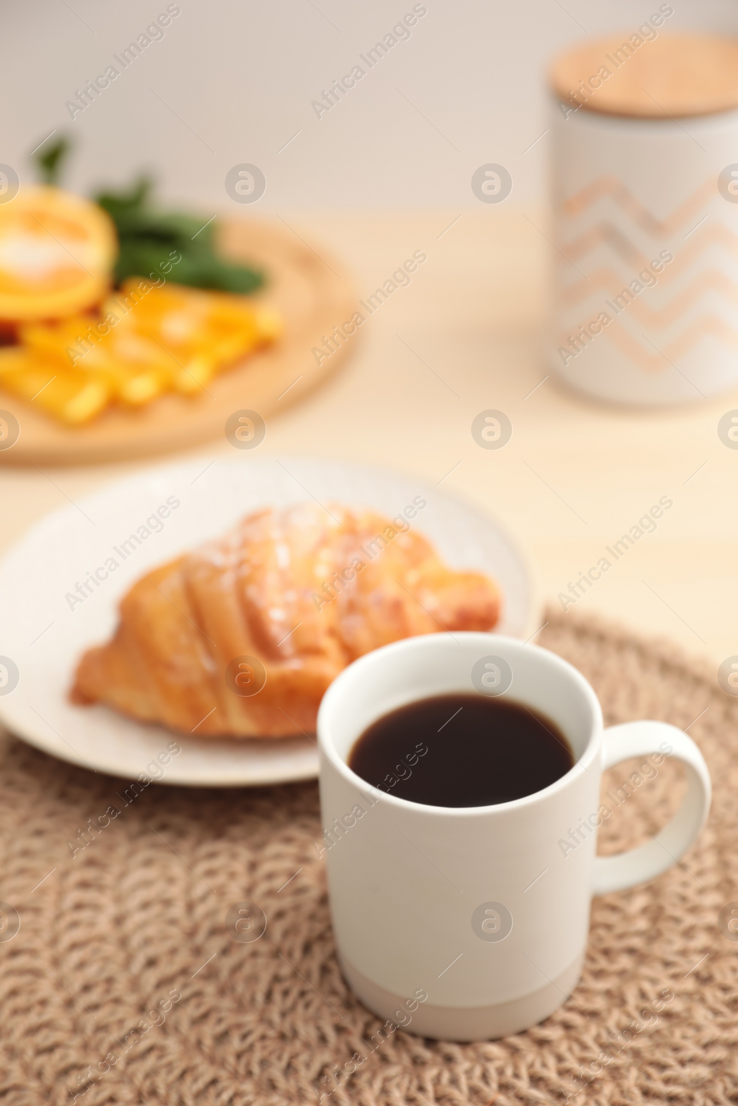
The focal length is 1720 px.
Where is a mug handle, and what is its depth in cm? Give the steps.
Position in the image: (681, 821)
Endpoints: (641, 883), (667, 723)
Size in the image = √((667 − 641)² + (883 − 723)²) = 162 px
Real size ≈ 4.8 cm
Depth = focal length × real size / size in the image = 1720 × 4.8 / 162 = 51.0 cm
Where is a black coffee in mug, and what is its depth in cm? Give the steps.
Position in the image: (461, 751)
Endpoints: (351, 753), (570, 749)
Size in the image = √((570 − 351)² + (753 − 749)²) = 219 px
Real size ≈ 6.4 cm
Depth = focal length × real size / size in the image = 1720 × 6.4 / 219 = 50.3 cm
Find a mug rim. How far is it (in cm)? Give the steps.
Position in the image: (462, 810)
Endpoints: (317, 726), (602, 726)
Size in the image = 602 − 317 = 285 px
Real size ≈ 8.0 cm
Depth = focal length × real size / size in the image = 1720 × 8.0 / 285 = 48.3 cm
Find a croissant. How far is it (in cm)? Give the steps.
Position in the image: (273, 620)
Endpoints: (71, 696), (483, 576)
Size in the image = √((483 − 71)² + (696 − 576)²) = 429 px
Real size ≈ 14.9 cm
Depth = focal length × real size / size in the image = 1720 × 14.9 / 429 = 59.7 cm
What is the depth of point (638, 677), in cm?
62.7
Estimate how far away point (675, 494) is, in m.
0.77
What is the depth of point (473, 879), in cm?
47.3
